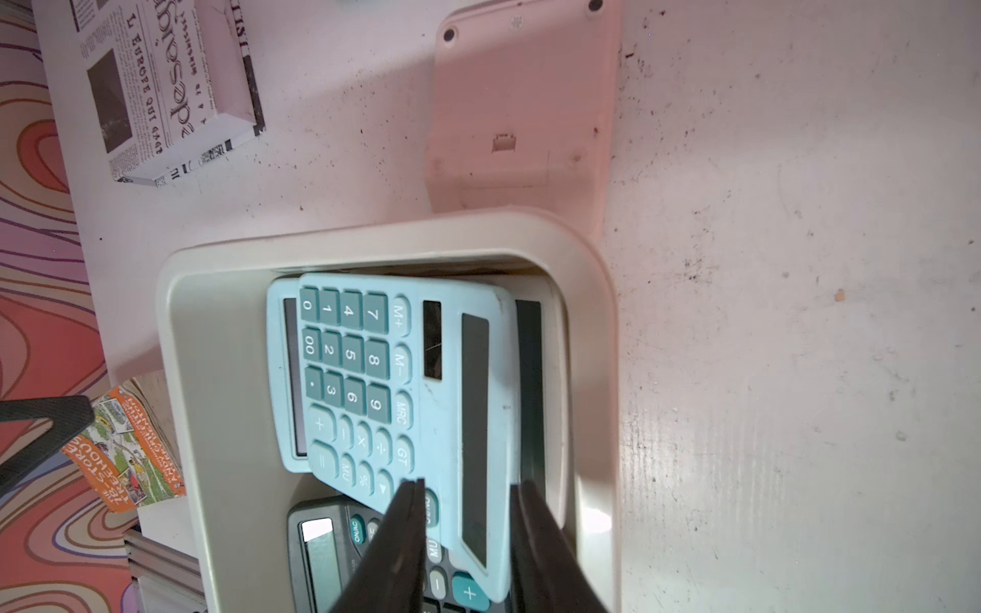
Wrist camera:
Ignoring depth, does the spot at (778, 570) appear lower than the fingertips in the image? yes
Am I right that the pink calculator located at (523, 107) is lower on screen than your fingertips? no
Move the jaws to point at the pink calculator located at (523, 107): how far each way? 0.029 meters to the right / 0.096 meters up
